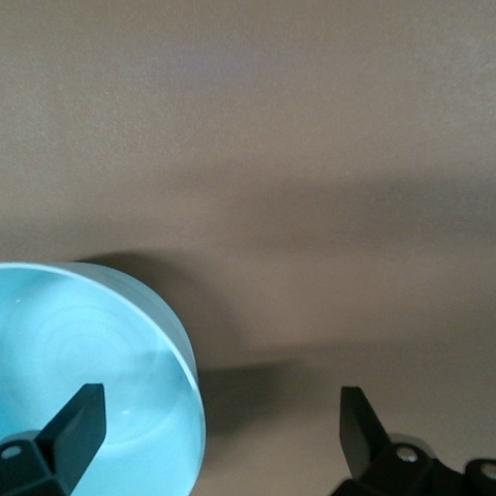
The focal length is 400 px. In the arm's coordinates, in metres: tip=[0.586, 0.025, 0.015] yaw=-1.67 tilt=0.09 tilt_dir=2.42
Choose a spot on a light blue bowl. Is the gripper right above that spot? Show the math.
Light blue bowl: pixel (14, 335)
Going straight down, the gripper lands at: (230, 375)
Gap right in the image ≈ -0.096 m
Gap up in the image ≈ 0.021 m
Image right, in the arm's axes = (cos(yaw), sin(yaw)) = (cos(-1.67), sin(-1.67)) = (-0.099, -0.995)
Image up, in the arm's axes = (-sin(yaw), cos(yaw)) = (0.995, -0.099)
Move = gap right · image right + gap up · image up = -0.096 · (-0.099, -0.995) + 0.021 · (0.995, -0.099) = (0.030, 0.093) m
New position = tip + move = (0.586, 0.025) + (0.030, 0.093) = (0.616, 0.118) m
Distance to move = √(0.030² + 0.093²) = 0.098 m
Lined up (within 0.02 m)? 0.098 ≥ 0.02, so no
